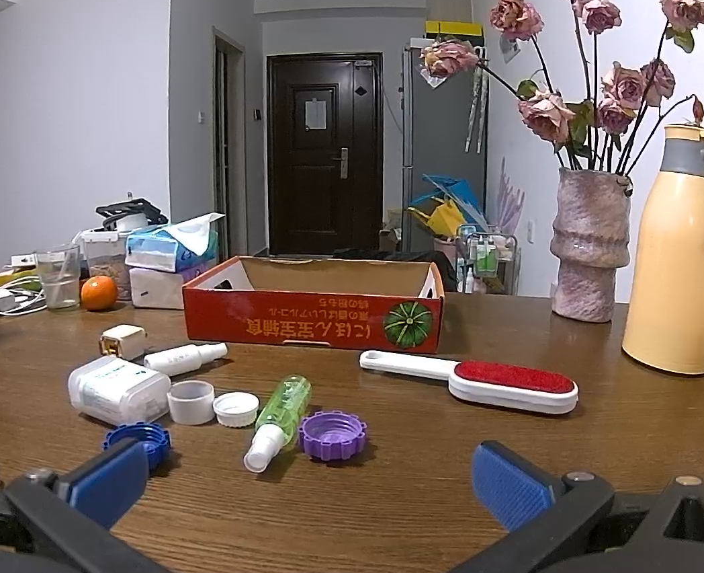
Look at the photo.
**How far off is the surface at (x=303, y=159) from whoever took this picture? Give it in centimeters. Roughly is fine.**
505

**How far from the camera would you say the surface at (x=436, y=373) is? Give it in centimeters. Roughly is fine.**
51

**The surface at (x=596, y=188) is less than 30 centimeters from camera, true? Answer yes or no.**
No.

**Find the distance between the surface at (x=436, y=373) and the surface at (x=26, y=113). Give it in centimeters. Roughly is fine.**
359

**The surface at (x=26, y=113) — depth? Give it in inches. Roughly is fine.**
112

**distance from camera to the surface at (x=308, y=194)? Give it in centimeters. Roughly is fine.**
512

